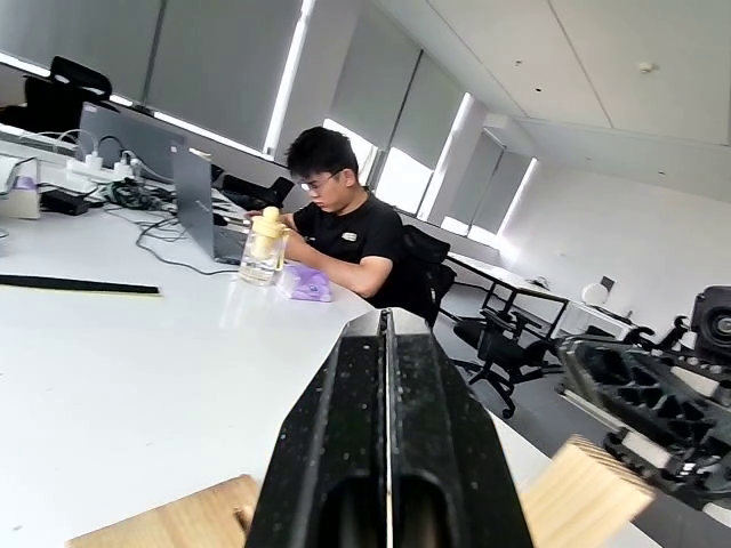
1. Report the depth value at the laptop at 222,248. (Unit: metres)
About 0.876 metres.
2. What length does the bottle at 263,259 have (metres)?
About 0.177 metres.
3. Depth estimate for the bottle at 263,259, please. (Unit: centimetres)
About 79.2 centimetres.
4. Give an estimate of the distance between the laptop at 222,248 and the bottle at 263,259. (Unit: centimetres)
About 16.0 centimetres.
